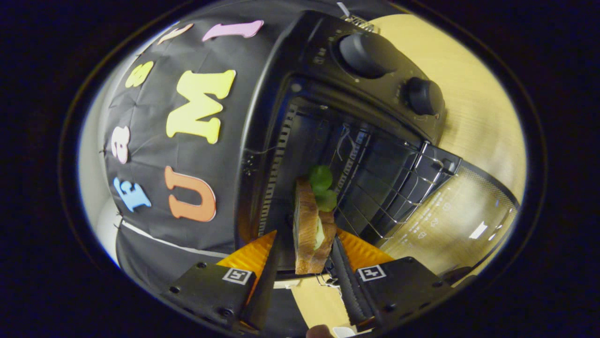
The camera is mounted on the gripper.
depth check: the surface at (191, 144) vs the surface at (207, 90), which is farther
Reply in plain English.
The surface at (191, 144) is further.
Camera distance of the surface at (362, 252)? (in cm) Reply in plain English.
Maybe 8.5 centimetres.
closer one? the surface at (222, 263) / the surface at (195, 171)
Reply in plain English.
I'd say the surface at (222, 263).
